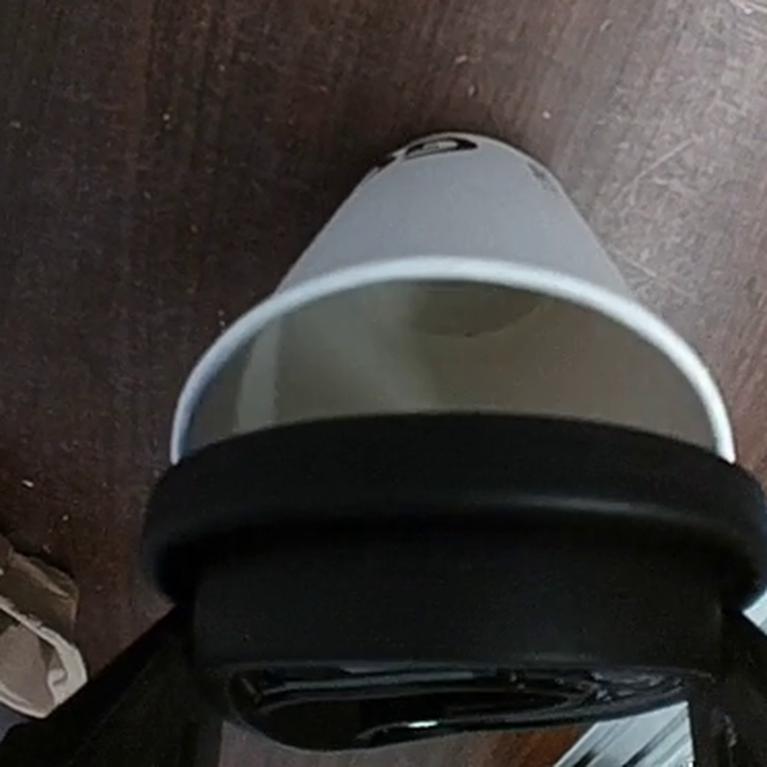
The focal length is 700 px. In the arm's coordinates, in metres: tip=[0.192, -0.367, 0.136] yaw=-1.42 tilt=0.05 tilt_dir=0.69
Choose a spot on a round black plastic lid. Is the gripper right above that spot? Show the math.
Round black plastic lid: pixel (452, 499)
Where the gripper would land: (457, 653)
Error right in the image ≈ -0.001 m
Error up in the image ≈ 0.042 m
Image right, in the arm's axes = (cos(yaw), sin(yaw)) = (cos(-1.42), sin(-1.42)) = (0.150, -0.989)
Image up, in the arm's axes = (-sin(yaw), cos(yaw)) = (0.989, 0.150)
Move = error right × image right + error up × image up = -0.001 × (0.150, -0.989) + 0.042 × (0.989, 0.150) = (0.041, 0.007) m
Target = tip + move = (0.192, -0.367) + (0.041, 0.007) = (0.233, -0.360) m
Distance to move = √(0.041² + 0.007²) = 0.042 m
Lined up (within 0.02 m)? 0.042 ≥ 0.02, so no
